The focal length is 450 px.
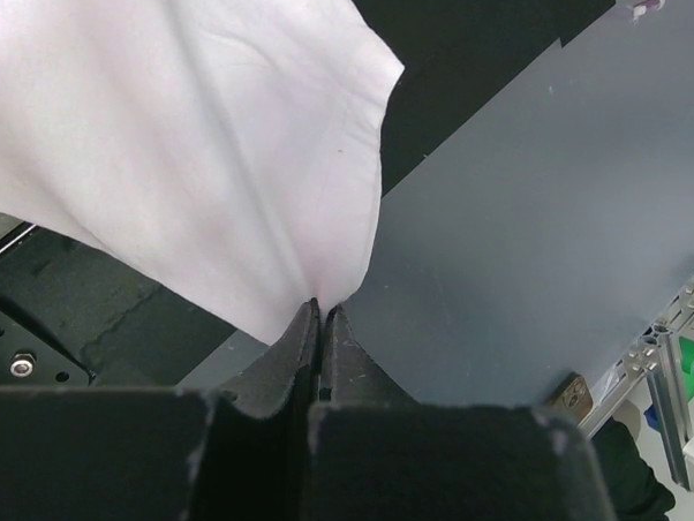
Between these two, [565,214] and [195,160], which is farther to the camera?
[565,214]

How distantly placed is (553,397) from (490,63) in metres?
0.358

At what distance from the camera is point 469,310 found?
389 millimetres

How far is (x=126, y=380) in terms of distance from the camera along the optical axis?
265mm

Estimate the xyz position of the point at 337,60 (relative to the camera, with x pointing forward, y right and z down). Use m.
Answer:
(0.213, -0.005, -0.095)

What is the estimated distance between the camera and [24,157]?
200mm

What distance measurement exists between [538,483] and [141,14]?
8.97 inches

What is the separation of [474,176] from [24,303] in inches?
11.87

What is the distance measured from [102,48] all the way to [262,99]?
72 millimetres

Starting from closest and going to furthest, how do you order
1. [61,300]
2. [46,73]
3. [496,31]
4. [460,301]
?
[46,73] → [61,300] → [496,31] → [460,301]

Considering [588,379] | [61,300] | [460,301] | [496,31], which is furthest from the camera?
[588,379]

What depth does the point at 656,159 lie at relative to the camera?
0.452 meters

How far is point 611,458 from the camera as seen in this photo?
0.628 metres

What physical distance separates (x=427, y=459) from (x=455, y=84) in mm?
321

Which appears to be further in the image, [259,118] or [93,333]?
[93,333]

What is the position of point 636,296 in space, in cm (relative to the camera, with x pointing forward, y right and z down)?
(51.4, 33.3, 4.2)

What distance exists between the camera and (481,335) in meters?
0.406

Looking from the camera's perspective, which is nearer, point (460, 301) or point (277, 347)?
point (277, 347)

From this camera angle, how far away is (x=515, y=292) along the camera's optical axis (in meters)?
0.410

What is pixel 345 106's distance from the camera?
0.710 feet

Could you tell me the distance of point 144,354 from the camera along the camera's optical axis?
0.265m

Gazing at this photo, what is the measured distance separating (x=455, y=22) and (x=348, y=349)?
27.6 cm

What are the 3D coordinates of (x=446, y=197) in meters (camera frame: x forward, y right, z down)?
(0.339, 0.075, -0.047)
